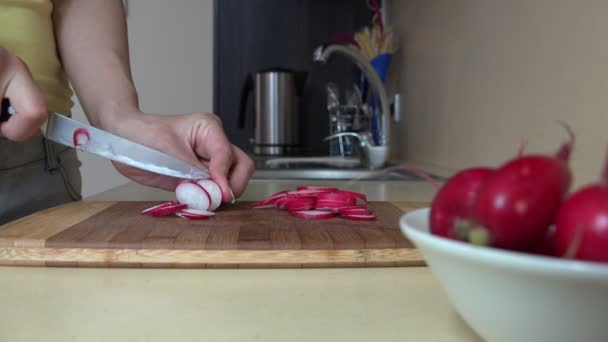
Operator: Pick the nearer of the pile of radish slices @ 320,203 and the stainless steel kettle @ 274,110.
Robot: That would be the pile of radish slices.
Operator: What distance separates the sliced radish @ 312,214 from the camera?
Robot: It's about 84.1 cm away.
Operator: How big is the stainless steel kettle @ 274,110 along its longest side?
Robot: Approximately 18.5 cm.
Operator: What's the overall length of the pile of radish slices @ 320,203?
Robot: around 11.5 cm
